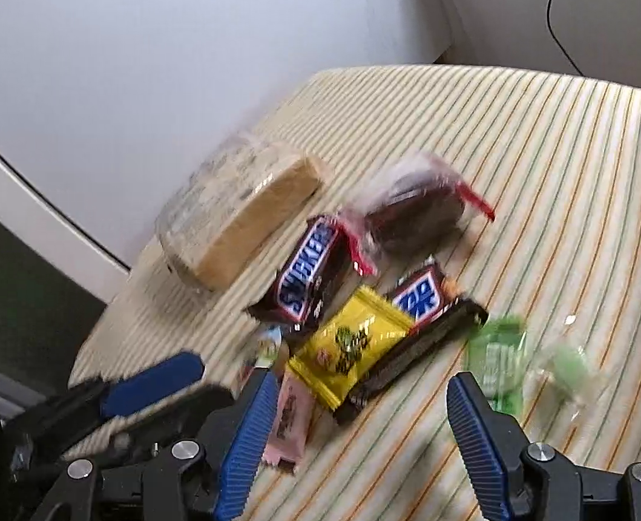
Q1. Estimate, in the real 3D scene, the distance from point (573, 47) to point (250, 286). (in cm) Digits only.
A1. 53.9

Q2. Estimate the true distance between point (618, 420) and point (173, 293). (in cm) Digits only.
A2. 27.5

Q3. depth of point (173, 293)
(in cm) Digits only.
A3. 26.2

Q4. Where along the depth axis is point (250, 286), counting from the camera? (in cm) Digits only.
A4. 22.3

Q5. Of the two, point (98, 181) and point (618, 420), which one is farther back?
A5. point (98, 181)

